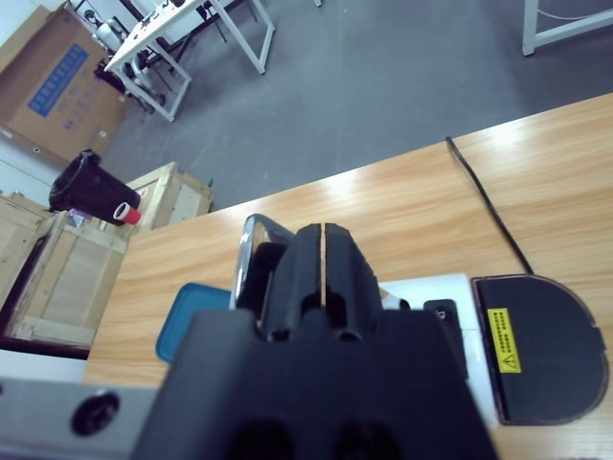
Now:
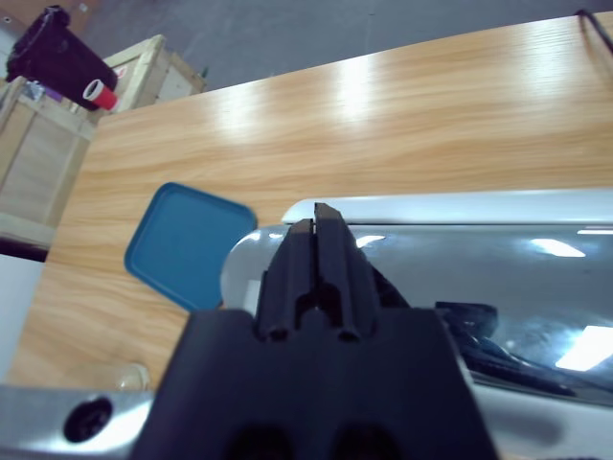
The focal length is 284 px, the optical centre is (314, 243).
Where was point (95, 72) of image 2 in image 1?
[122, 196]
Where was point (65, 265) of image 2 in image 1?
[105, 360]
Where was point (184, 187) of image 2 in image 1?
[201, 285]
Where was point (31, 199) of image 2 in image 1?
[72, 307]
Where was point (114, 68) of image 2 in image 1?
[137, 190]
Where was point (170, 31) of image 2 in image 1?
[178, 149]
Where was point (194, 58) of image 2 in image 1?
[200, 168]
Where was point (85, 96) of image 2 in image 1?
[115, 216]
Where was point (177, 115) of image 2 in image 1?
[193, 231]
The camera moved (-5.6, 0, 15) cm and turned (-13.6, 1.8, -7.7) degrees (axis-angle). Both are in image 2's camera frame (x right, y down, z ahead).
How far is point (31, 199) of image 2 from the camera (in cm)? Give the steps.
Match in image 1: (72, 307)
Lens distortion: too large to triangulate
Depth by eye: about 76.4 cm
